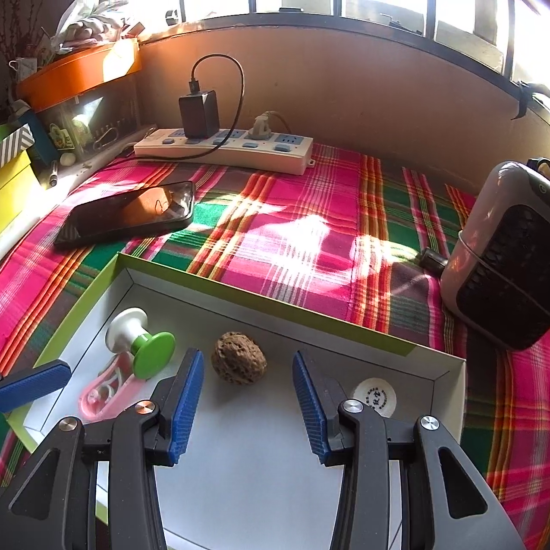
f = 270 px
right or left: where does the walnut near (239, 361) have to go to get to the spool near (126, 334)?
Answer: Left
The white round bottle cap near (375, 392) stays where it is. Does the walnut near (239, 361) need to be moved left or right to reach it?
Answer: Right
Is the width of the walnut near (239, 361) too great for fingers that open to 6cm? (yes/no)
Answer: No
